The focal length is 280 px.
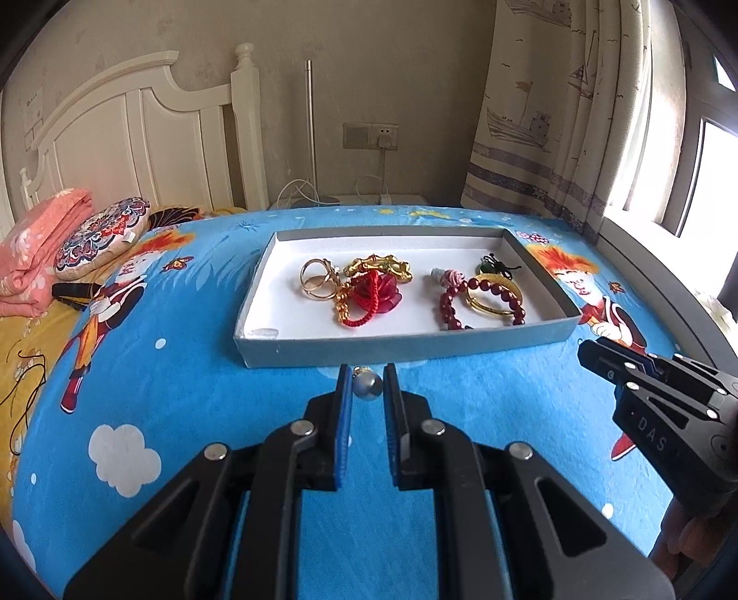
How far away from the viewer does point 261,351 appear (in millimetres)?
192

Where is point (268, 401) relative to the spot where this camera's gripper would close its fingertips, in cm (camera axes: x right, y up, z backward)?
(-7.1, -3.5, -5.5)

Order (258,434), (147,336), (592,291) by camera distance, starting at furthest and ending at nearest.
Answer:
(592,291)
(147,336)
(258,434)

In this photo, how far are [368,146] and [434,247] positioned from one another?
2.167 ft

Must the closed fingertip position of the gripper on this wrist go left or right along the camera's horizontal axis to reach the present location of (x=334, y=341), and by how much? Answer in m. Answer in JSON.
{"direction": "left", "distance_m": 0.023}

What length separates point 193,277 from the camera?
0.298m

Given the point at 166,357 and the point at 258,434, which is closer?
the point at 258,434

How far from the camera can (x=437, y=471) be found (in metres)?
0.064

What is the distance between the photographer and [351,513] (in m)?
0.130

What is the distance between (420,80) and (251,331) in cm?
90.8

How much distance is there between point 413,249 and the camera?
341 millimetres

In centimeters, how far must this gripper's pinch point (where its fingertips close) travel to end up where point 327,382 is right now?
7.9

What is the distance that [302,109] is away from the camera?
0.727 metres

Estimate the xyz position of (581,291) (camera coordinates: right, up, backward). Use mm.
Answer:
(277, 16, -293)

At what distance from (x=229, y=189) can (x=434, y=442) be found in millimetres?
1003

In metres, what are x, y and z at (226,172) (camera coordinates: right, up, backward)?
(-0.473, 0.439, -0.792)

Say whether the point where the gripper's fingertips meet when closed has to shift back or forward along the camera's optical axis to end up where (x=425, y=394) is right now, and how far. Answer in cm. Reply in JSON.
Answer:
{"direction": "forward", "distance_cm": 6.3}

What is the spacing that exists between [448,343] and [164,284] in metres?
0.325

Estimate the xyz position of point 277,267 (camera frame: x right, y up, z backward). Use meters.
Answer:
(-0.099, 0.040, -0.302)

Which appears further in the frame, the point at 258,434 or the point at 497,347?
the point at 497,347

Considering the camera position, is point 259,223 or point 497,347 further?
point 259,223

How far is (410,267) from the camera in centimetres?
31.1

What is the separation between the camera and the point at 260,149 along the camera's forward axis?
0.777m

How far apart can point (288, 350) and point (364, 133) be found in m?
0.840

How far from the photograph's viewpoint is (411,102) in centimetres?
73.8

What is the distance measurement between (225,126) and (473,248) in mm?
851

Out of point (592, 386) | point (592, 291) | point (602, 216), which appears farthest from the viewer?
point (602, 216)
